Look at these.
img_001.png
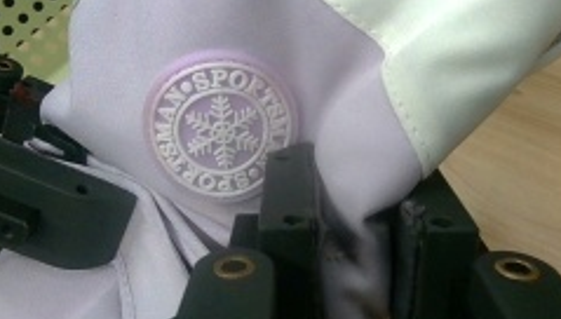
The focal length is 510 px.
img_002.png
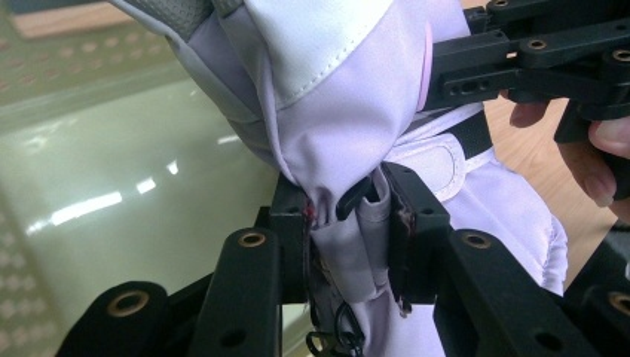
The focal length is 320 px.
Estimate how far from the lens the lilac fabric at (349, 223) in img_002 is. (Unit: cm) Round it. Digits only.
9
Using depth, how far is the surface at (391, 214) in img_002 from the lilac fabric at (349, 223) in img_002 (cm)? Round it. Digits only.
1
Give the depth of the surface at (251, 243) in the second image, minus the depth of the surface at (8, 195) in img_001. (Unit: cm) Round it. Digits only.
-3
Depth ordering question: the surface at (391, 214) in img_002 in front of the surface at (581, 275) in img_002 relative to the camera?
yes
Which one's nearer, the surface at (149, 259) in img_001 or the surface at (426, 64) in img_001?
surface at (426, 64) in img_001
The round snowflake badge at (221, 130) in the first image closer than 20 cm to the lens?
yes
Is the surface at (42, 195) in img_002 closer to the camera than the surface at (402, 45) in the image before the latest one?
no
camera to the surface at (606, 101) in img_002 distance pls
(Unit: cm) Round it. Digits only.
10
